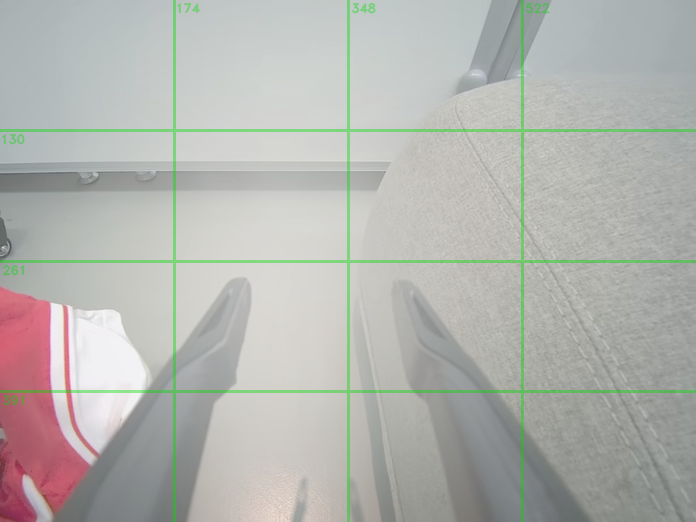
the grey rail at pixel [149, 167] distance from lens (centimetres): 58.5
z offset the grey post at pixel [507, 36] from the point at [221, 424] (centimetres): 9.5
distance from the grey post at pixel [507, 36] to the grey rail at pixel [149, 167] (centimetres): 59.0
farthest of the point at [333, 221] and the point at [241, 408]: point at [333, 221]
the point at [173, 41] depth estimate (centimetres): 44.3
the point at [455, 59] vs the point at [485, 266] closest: point at [485, 266]
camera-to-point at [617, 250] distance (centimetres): 16.7
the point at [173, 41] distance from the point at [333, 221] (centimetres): 36.0
